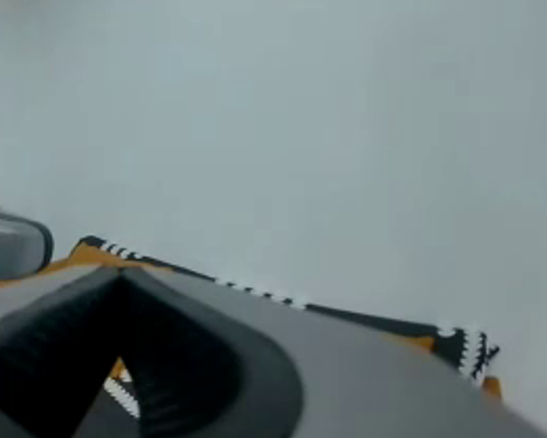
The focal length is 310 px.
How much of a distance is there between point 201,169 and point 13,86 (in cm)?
121.3

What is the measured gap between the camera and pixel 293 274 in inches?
38.41

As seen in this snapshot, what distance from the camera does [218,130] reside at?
3.101 feet

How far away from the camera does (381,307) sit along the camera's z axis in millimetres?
909

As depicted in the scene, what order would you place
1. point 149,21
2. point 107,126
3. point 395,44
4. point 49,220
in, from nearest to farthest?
point 395,44, point 149,21, point 107,126, point 49,220

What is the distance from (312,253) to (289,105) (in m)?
0.402

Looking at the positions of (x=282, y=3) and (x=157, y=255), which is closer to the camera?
(x=282, y=3)

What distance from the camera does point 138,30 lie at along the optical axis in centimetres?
93.9

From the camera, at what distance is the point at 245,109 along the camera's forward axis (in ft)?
2.951

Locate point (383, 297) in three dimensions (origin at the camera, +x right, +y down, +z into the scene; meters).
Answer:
(0.283, 0.203, 0.901)

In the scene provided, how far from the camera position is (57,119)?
1.201 meters

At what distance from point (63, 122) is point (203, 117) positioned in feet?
2.570

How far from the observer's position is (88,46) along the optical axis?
103.6 cm

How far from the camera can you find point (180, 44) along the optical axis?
0.908m

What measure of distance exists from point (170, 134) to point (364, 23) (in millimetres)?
677

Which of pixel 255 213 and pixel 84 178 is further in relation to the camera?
pixel 84 178

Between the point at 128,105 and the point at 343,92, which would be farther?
the point at 128,105

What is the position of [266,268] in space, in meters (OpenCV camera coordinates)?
(-0.019, 0.143, 1.002)

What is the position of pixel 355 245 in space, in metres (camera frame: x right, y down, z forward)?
(0.209, 0.069, 0.894)

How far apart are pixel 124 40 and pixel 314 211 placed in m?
0.908

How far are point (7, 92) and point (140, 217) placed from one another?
3.449 ft

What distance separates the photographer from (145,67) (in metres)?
0.974

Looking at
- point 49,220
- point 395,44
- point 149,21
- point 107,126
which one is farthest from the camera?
point 49,220
